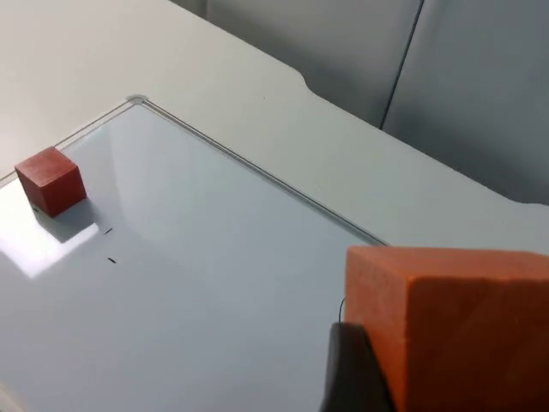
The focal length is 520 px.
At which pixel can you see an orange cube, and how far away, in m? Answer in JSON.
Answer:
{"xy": [455, 327], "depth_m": 0.096}

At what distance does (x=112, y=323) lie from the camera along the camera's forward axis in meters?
0.526

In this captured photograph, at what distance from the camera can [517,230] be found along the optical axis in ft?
2.241

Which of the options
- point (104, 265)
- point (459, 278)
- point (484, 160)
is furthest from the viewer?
point (484, 160)

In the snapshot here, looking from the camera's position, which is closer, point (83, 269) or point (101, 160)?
point (83, 269)

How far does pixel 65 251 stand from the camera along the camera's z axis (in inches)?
22.65

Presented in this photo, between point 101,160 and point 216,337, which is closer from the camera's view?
point 216,337

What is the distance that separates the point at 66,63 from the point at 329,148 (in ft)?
1.369

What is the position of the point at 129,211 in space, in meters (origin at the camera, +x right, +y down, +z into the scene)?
(-0.170, -0.011, 0.620)

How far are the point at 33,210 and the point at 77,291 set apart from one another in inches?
5.00

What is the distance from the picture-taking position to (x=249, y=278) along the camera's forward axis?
57.9 centimetres

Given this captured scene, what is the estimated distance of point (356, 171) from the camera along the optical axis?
2.354 ft

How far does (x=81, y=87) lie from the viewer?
0.761 metres

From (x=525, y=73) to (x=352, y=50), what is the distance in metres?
0.259

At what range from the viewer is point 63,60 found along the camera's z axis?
79.6 cm

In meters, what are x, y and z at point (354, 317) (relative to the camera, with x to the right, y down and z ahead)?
(0.021, 0.025, 0.136)

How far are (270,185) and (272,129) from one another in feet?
0.381

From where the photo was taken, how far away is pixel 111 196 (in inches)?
24.86
